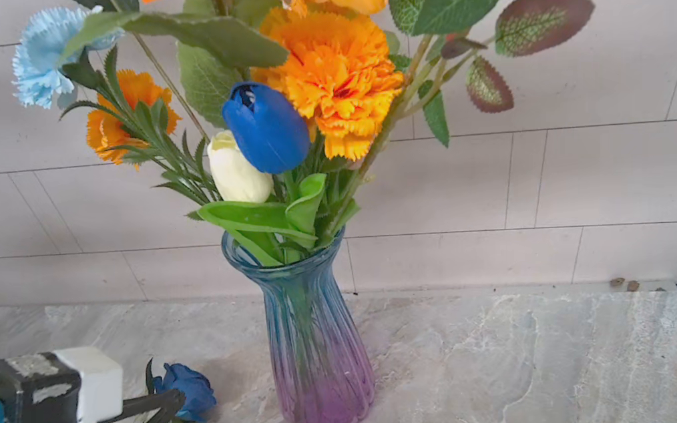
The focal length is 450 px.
> Say the depth of the spot at (301, 287). I need it in centimetres. A rough figure will do. Write numbers in words.
thirty-eight centimetres
> Estimate the camera's range to the spot at (270, 257). I need it in centimetres. A rough figure will do. Write numbers in words.
thirty-six centimetres
> What distance is the spot at (340, 409) from the camera at (centimetres)? A rough figure will do. Write numbers in words.
forty-four centimetres
> How far is the spot at (389, 55) from where the picture was taken (centimetres)? A rough figure will do. Write numbers in words.
twenty-seven centimetres
> hey which is further back, the spot at (348, 382) or the spot at (384, 111)
the spot at (348, 382)
> Looking at this photo, what's the depth of the spot at (12, 140) (centimetres)? A rough figure will do. Write numbers in words.
sixty-three centimetres
